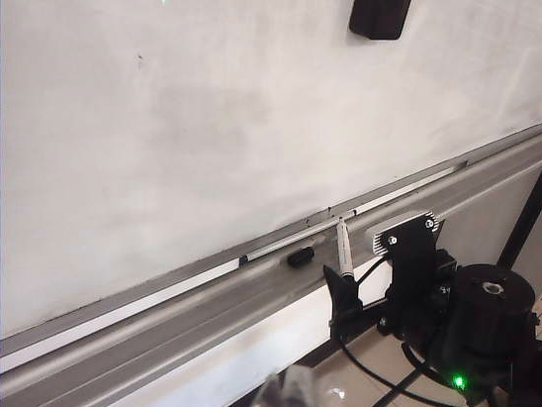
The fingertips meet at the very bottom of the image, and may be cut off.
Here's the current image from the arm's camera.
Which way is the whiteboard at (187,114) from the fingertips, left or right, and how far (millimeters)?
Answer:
left: 100
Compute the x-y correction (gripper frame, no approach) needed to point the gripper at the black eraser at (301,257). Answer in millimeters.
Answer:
left: 22, then down: 224
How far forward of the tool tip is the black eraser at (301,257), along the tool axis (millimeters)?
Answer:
377
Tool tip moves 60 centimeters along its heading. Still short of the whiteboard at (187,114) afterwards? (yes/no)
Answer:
no
